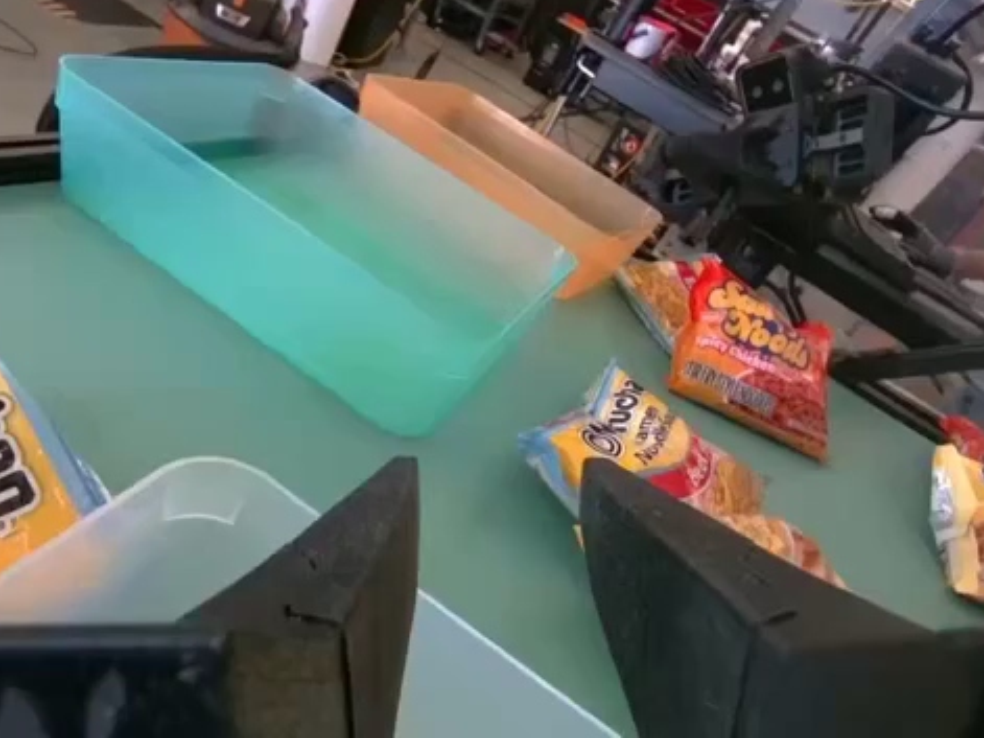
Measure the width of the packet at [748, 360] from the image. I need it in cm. 11.6 cm
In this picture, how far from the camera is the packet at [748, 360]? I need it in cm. 50.0 cm
